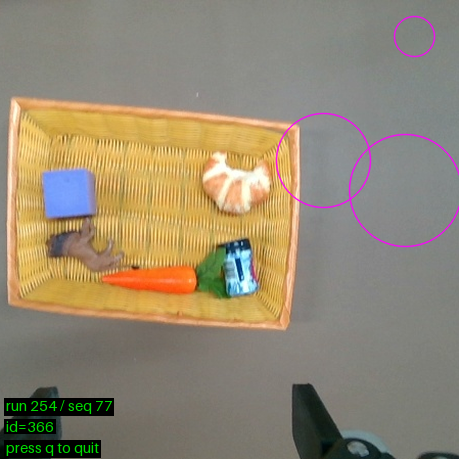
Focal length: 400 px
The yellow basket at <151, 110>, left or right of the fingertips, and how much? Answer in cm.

Left 5.5 centimetres

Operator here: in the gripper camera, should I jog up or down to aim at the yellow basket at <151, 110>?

Up

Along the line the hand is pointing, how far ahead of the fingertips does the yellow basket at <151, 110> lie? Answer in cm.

39.2 centimetres

